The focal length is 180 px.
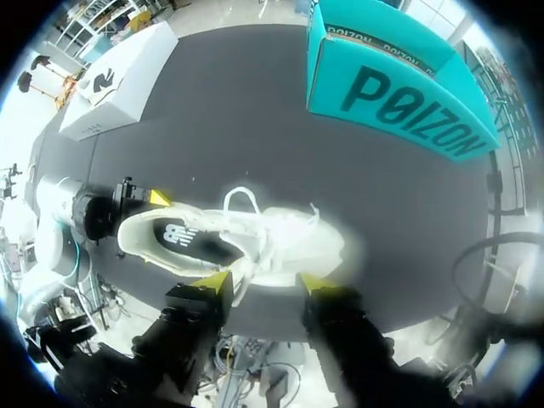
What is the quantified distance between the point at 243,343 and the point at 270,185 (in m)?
1.036

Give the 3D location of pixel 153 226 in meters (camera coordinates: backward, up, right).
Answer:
(-0.239, -0.032, -0.176)

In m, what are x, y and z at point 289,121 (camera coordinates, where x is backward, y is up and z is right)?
(-0.265, 0.137, 0.037)

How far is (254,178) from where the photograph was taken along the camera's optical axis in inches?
10.48

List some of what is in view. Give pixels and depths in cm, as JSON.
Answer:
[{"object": "shoe", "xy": [281, 243], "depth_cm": 19.1}]

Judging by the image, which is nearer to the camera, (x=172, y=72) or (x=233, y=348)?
(x=172, y=72)

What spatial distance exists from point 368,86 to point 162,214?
0.305 m

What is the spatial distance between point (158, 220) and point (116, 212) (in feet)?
0.286

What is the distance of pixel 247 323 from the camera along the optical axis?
0.259 m

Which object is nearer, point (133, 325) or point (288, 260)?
point (288, 260)

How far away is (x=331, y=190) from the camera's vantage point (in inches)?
10.10

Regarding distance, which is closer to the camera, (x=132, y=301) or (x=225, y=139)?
(x=225, y=139)

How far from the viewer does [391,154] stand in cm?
24.9

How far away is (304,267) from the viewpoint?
20.1 cm

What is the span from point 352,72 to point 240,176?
214 mm

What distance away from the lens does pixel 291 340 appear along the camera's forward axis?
25.2 cm

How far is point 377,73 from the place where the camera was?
13.4cm

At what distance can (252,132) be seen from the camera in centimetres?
26.9
